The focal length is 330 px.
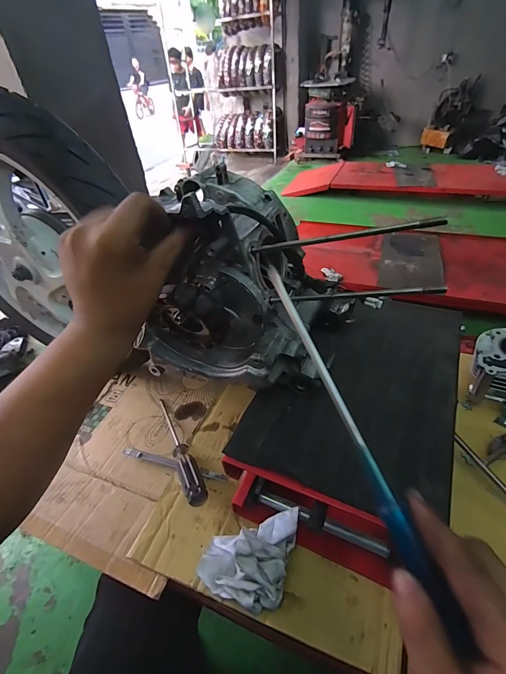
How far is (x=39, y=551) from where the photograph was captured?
1114 millimetres

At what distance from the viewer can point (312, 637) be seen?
0.378m

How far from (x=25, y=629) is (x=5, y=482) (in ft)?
3.503

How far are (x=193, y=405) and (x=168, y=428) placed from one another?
59mm

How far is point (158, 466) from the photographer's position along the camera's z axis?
1.755 feet

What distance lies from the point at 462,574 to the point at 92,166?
0.525m

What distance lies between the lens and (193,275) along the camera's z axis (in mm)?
346

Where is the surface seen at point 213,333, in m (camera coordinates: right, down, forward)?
(-0.044, -0.004, 0.366)

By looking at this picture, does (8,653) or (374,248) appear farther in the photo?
(374,248)

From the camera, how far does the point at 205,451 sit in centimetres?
54.1

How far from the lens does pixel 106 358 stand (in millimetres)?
305

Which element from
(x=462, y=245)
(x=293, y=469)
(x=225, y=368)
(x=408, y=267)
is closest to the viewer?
(x=293, y=469)

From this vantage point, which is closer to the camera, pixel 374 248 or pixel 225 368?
pixel 225 368

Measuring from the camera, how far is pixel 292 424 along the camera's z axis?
1.280 ft

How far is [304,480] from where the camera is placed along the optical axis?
34.7cm

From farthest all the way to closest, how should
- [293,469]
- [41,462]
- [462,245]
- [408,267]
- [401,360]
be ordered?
[462,245]
[408,267]
[401,360]
[293,469]
[41,462]

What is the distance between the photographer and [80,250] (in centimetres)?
25.6

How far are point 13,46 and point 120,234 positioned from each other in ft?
5.900

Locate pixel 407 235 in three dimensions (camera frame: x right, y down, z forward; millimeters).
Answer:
(984, -649, 2132)

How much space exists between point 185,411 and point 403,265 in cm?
171.1

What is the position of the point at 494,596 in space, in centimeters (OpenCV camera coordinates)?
(13.2, 14.2, 18.2)

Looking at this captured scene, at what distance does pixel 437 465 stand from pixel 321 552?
0.619ft

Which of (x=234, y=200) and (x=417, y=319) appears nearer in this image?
(x=234, y=200)
